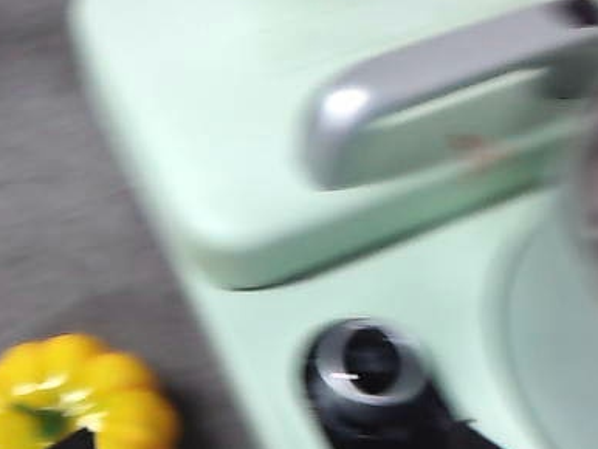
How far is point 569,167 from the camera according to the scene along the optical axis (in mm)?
213

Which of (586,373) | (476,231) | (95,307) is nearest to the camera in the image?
(586,373)

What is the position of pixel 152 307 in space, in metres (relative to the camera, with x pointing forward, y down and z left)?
(0.330, 0.040, 0.070)

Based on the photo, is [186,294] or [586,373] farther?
[186,294]

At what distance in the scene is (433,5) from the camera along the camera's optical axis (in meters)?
0.327

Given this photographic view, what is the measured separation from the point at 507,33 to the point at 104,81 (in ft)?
0.537

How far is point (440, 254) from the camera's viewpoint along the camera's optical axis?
29.0 centimetres

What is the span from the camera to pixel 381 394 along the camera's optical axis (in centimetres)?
23.4

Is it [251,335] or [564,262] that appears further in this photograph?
[251,335]

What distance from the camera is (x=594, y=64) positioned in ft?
0.928

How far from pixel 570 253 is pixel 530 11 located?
10.8cm

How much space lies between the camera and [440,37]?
0.259m

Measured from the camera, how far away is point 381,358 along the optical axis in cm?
24.1

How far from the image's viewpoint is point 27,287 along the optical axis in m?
0.331

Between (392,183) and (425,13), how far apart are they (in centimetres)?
9.7

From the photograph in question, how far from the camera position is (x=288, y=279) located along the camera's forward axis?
0.279 meters

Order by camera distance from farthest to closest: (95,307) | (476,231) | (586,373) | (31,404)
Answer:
(95,307), (476,231), (31,404), (586,373)

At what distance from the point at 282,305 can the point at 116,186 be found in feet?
0.462

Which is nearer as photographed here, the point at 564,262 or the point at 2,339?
the point at 564,262

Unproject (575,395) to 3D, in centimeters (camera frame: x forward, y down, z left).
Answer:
(21.9, 5.4, -8.6)

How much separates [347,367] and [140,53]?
0.526 ft

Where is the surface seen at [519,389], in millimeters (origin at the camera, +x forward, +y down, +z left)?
(251, 59, -79)

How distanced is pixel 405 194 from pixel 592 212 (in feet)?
0.276
